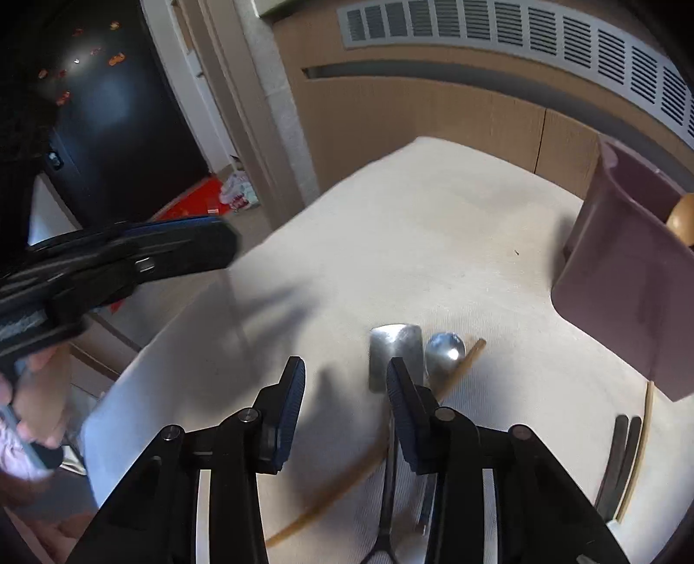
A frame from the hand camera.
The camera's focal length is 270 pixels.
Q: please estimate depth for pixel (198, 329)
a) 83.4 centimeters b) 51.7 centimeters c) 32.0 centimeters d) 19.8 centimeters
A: d)
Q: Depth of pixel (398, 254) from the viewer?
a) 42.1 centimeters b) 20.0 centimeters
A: b)
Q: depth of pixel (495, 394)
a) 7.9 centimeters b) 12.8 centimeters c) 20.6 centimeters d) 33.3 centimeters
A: b)
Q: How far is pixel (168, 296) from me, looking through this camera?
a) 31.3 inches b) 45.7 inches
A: b)
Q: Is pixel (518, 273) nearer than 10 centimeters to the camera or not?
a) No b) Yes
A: a)
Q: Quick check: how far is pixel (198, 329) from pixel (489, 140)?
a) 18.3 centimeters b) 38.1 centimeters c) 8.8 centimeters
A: b)
